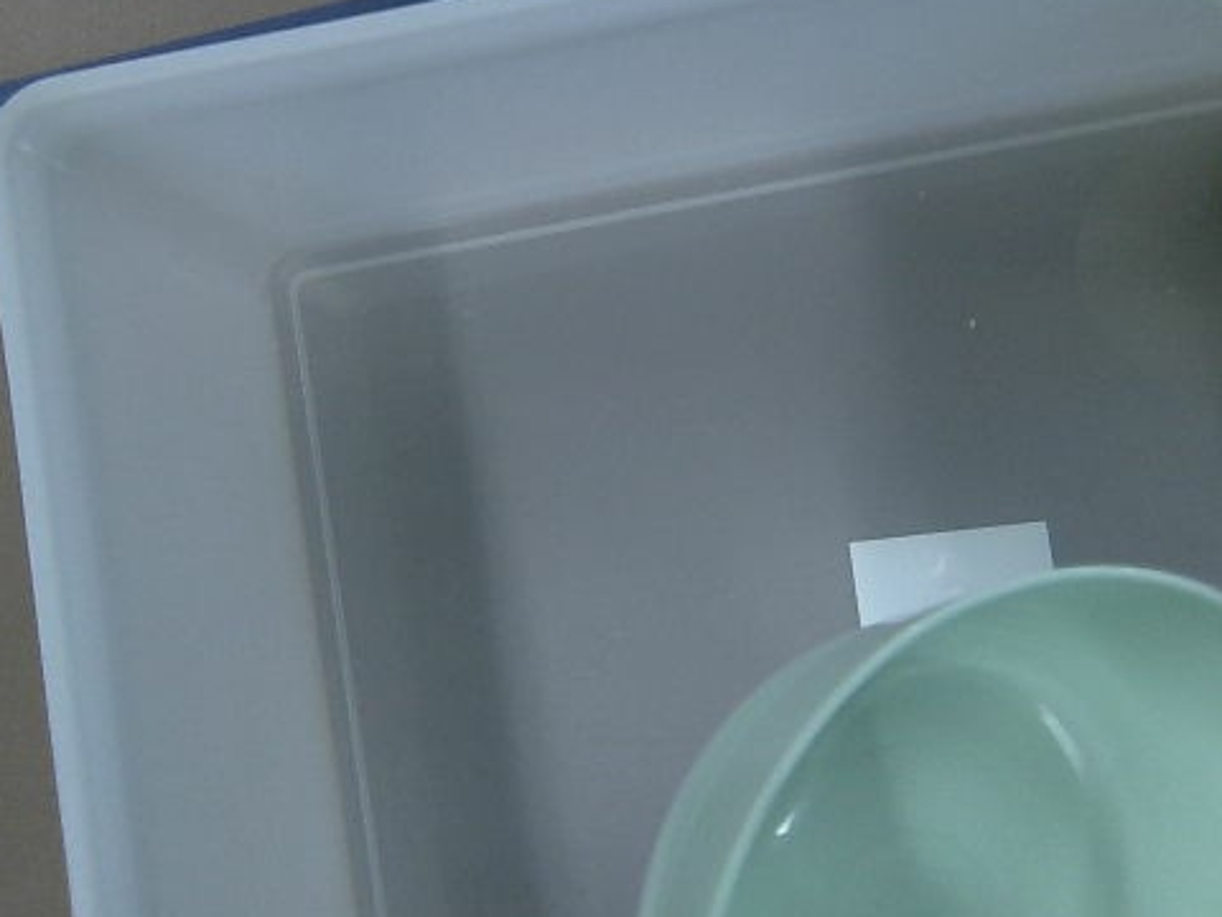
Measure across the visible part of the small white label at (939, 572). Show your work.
True span: about 4.4 cm
Edges: (856, 584), (1050, 557)
Span in pixels = sqrt((1050 - 856)^2 + (584 - 557)^2) = 196 px
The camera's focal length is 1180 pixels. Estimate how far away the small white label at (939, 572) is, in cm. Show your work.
Depth = focal length * true span / span in pixels = 1180 * 4.4 / 196 = 26.5 cm
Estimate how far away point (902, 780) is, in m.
0.233
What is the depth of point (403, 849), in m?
0.278
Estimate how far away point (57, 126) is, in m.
0.211
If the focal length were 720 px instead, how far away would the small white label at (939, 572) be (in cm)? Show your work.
Depth = focal length * true span / span in pixels = 720 * 4.4 / 196 = 16.2 cm
